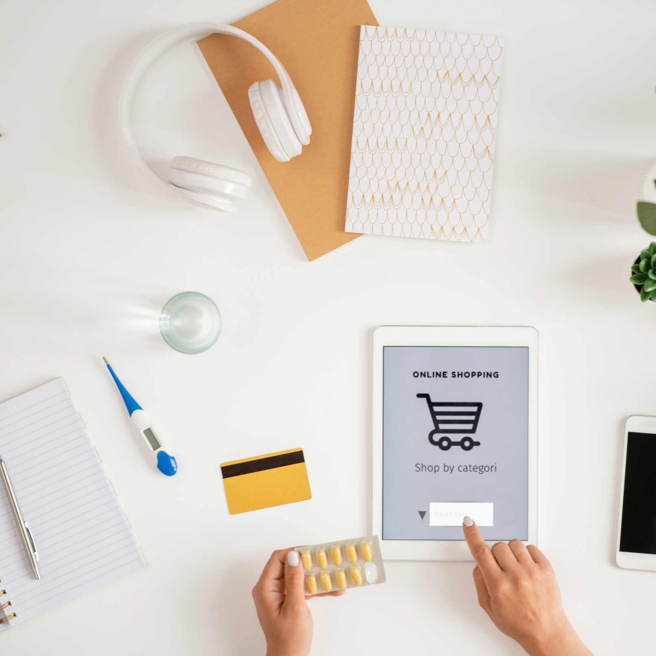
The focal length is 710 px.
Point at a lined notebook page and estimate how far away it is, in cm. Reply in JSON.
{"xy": [42, 499], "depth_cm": 73.4}
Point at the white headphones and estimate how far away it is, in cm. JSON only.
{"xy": [266, 111], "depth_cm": 67.5}
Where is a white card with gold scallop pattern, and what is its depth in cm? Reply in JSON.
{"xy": [424, 134], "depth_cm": 72.0}
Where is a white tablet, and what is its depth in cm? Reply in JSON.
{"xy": [454, 438], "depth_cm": 73.7}
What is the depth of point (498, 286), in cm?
73.0
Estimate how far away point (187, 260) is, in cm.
72.8
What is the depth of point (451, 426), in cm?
73.7
